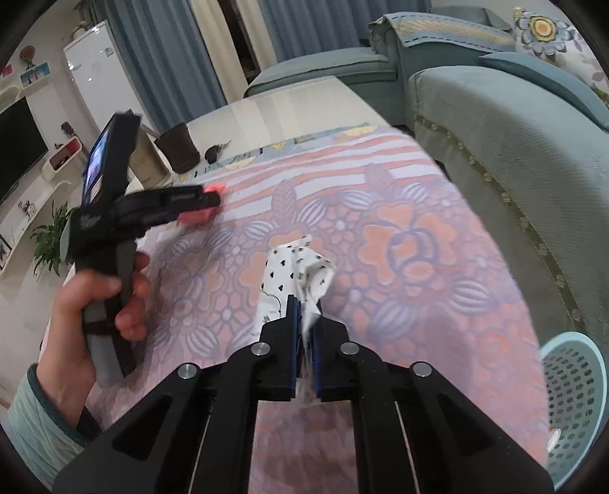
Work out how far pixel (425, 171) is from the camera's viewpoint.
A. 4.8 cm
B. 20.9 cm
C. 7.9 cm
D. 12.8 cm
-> B
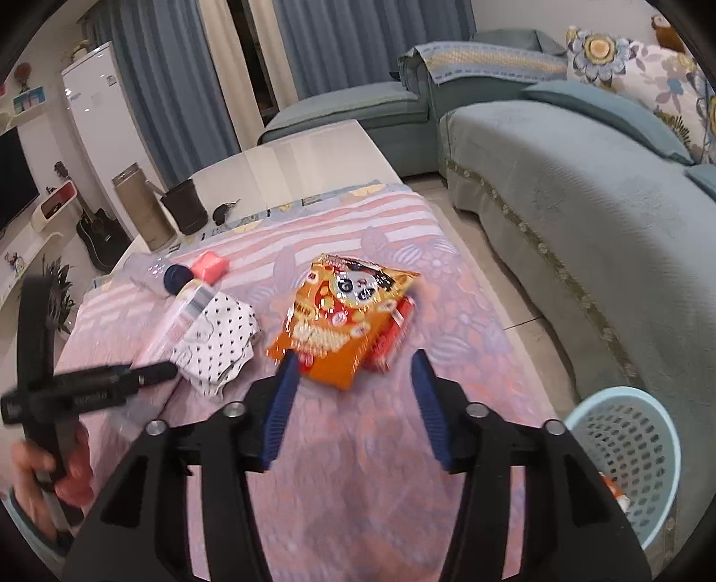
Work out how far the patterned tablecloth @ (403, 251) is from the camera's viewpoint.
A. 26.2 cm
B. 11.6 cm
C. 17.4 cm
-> A
